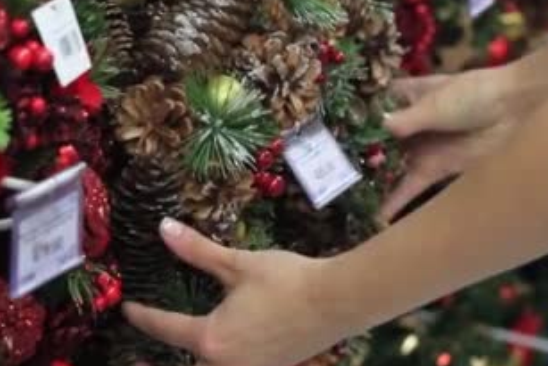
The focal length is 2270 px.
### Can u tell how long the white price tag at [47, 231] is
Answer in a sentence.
It measures roughly 0.3 feet.

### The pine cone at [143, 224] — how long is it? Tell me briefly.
Roughly 0.3 feet at its longest.

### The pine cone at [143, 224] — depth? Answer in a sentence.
The camera is 5.6 feet from the pine cone at [143, 224].

